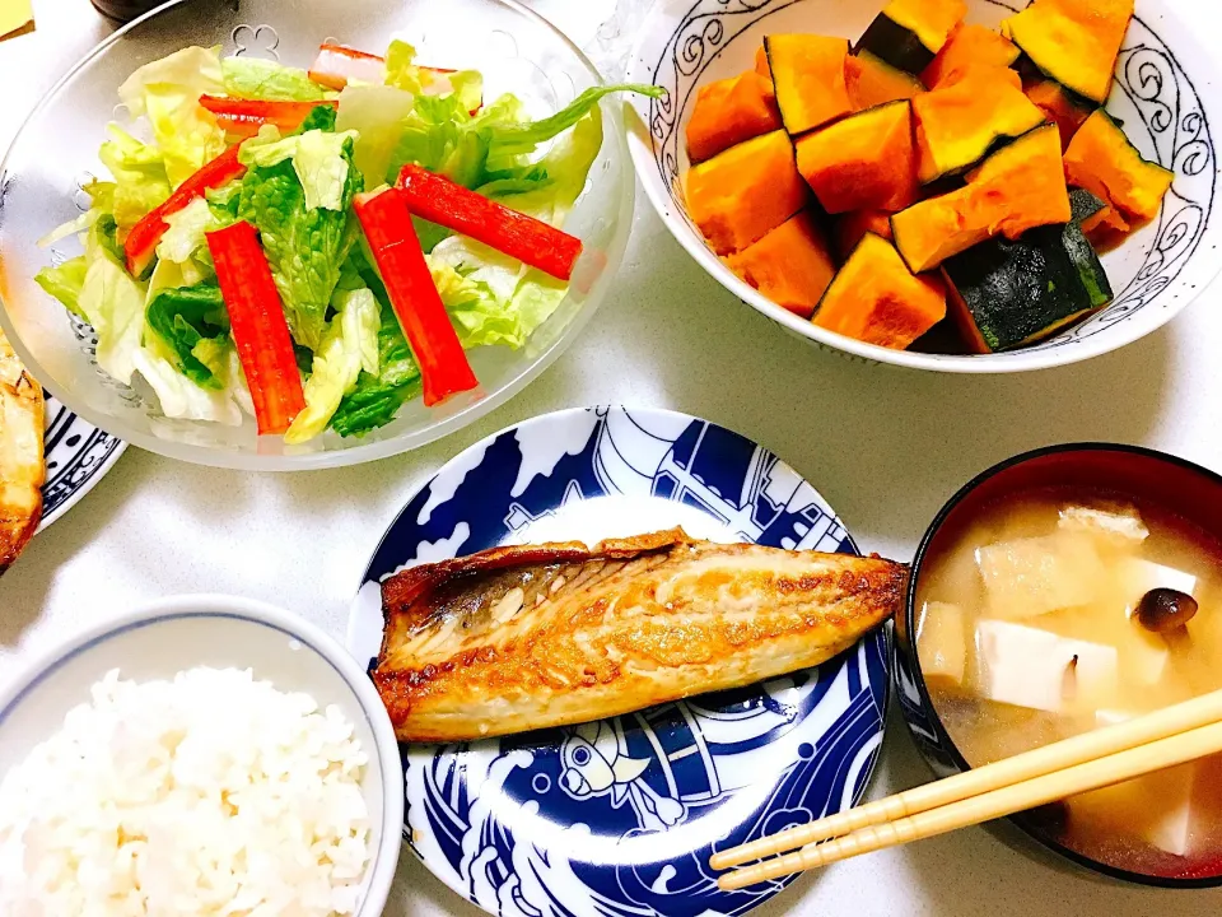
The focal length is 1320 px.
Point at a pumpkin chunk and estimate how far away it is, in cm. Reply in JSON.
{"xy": [989, 203], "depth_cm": 36.7}
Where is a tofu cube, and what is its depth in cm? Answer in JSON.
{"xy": [1044, 669], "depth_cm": 35.4}
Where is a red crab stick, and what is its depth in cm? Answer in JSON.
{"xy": [415, 296], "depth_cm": 39.4}
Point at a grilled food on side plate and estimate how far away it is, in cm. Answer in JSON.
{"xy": [610, 629], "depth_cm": 36.8}
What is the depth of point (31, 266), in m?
0.413
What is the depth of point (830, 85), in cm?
38.0
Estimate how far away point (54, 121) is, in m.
0.421
